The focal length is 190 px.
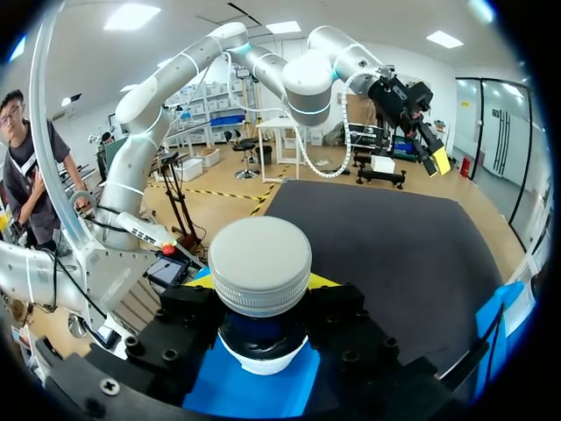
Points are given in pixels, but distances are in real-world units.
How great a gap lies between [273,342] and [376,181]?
257.6cm

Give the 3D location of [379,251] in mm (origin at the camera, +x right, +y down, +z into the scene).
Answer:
(217, 92, 317)

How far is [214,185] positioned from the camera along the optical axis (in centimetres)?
235.3

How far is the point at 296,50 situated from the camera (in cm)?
299.6

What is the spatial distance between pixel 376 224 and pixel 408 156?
12.136 feet

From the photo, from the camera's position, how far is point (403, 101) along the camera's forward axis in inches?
8.16

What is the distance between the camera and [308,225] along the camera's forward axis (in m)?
0.406

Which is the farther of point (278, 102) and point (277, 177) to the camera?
point (278, 102)

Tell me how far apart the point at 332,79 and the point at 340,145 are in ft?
12.067

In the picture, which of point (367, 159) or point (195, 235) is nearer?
point (195, 235)

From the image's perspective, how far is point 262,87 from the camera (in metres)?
3.577

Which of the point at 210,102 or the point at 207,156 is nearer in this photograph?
the point at 207,156

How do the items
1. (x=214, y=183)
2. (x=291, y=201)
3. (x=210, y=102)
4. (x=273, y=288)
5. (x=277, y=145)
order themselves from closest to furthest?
(x=273, y=288) < (x=291, y=201) < (x=214, y=183) < (x=277, y=145) < (x=210, y=102)

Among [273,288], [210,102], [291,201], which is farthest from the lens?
[210,102]

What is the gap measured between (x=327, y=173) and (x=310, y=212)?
2208 mm

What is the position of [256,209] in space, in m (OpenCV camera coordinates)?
(-0.136, 0.038, 1.828)

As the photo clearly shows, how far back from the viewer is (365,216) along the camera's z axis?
0.416 meters

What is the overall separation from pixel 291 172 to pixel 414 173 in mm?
2132

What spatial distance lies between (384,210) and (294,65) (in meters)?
0.411

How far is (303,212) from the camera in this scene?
1.473 feet

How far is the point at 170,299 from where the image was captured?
0.228ft

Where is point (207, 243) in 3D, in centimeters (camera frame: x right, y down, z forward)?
(-51.6, 31.2, 144.2)

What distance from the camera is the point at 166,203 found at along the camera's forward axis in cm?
205.7
